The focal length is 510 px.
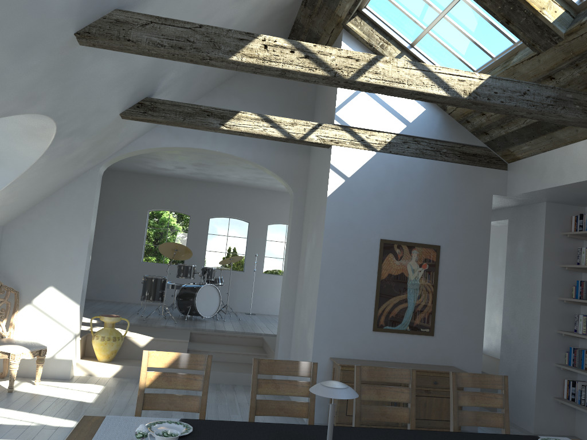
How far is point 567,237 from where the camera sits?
20.5 feet

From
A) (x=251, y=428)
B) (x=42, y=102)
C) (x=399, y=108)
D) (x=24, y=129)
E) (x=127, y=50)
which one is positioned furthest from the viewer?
(x=399, y=108)

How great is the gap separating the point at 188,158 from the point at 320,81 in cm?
585

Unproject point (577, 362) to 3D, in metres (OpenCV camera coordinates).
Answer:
(3.30, 1.66, 5.91)

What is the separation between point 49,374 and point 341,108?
4.81 metres

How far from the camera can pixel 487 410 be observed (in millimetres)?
6899

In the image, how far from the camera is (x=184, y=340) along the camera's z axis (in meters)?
7.28

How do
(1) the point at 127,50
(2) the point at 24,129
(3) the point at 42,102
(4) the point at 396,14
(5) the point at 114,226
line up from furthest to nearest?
(5) the point at 114,226
(4) the point at 396,14
(2) the point at 24,129
(3) the point at 42,102
(1) the point at 127,50

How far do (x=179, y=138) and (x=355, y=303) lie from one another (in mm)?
3185

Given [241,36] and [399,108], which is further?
[399,108]

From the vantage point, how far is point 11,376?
553 cm

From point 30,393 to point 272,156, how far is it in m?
4.04

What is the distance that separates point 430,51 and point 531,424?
4.54 m

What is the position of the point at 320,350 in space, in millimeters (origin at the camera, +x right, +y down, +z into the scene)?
(301, 1440, 5611)

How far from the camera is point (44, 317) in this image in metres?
6.31

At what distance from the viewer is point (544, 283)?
20.2 ft

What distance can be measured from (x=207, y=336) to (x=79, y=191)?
3149 millimetres

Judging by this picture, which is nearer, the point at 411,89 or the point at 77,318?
the point at 411,89

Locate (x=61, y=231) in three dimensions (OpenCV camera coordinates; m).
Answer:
(-2.94, 0.15, 6.42)

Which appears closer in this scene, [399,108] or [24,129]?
[24,129]

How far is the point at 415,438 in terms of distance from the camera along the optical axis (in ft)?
9.69

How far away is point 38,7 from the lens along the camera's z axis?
3007 mm

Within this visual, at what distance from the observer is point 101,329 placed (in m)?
6.82
